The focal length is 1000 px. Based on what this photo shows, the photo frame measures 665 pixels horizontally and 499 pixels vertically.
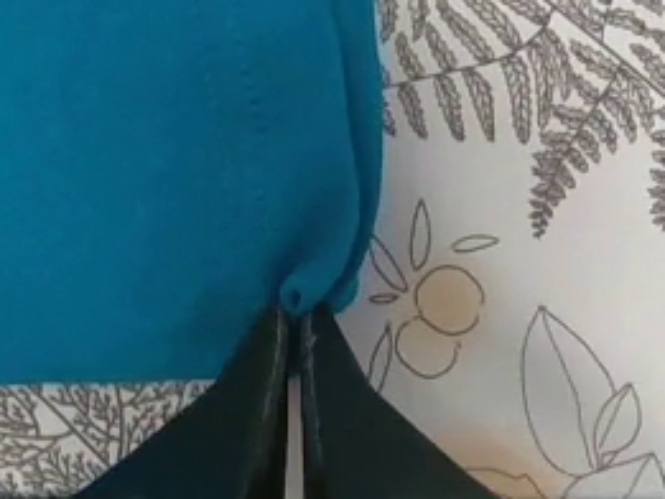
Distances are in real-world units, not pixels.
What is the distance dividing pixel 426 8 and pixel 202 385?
2.65 inches

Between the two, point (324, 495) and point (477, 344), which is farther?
point (477, 344)

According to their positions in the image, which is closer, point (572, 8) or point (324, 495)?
point (324, 495)

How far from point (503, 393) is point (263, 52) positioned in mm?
63

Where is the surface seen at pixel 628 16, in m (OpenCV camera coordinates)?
(0.045, -0.036, 0.152)

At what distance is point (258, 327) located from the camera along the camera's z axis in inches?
5.28

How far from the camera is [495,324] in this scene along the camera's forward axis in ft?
0.504

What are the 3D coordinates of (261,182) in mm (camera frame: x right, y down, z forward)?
(-11, -10, 152)

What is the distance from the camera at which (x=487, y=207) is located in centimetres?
15.3

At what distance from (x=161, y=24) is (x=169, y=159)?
0.021 m

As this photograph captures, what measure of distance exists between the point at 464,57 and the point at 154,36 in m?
0.048

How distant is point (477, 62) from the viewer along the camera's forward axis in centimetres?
15.2

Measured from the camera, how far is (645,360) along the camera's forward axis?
6.03 inches

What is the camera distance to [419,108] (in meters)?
0.153

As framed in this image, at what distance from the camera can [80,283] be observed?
0.154m

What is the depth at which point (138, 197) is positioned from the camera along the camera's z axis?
0.500 ft

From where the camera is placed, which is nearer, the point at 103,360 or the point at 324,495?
the point at 324,495

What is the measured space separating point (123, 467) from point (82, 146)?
0.075m

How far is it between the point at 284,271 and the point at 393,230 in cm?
1.8

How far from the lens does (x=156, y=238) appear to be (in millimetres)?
153

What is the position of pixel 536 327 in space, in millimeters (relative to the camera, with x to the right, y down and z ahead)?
(31, 12, 153)
